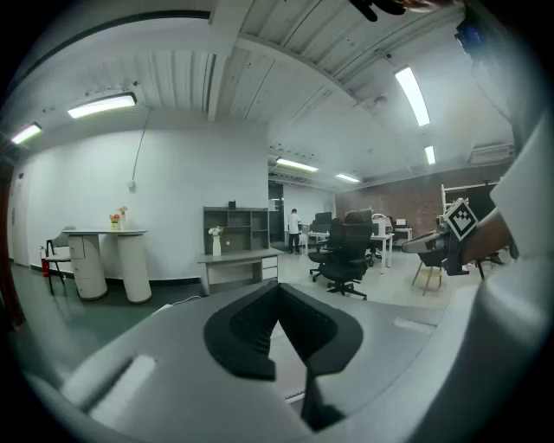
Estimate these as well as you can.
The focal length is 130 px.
How far back from the lens is the desk at x=239, y=259?
Looks like 1.37 meters.

How far back from the lens is the point at x=240, y=256?
Looks like 1.45 meters.

How far back from the lens is the point at x=182, y=253?
Looks like 1.46 meters.

How far back from the lens is the point at x=180, y=189?
Looks like 1.47 meters.

